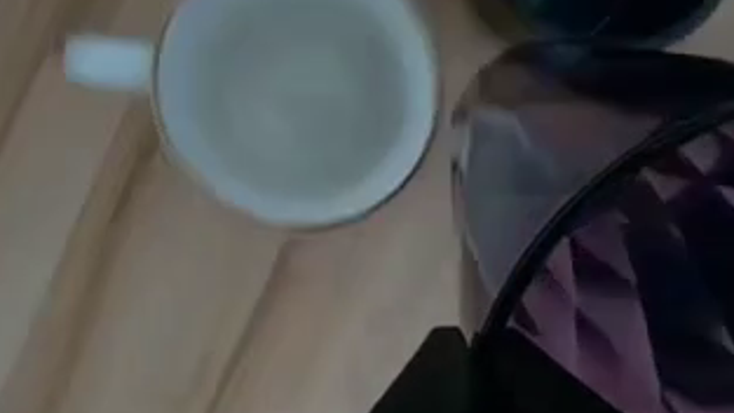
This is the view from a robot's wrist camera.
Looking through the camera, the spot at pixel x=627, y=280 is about 5.5 inches away.
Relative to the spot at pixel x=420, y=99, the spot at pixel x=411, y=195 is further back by 4.9 inches.
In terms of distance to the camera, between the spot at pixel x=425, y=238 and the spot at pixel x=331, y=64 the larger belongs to the spot at pixel x=425, y=238.
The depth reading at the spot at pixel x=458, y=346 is 3.8 inches.
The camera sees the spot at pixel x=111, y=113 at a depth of 14.6 inches.
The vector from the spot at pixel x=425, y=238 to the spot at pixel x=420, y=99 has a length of 5.4 inches.
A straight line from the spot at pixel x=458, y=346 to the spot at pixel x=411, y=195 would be 11.6 inches long.
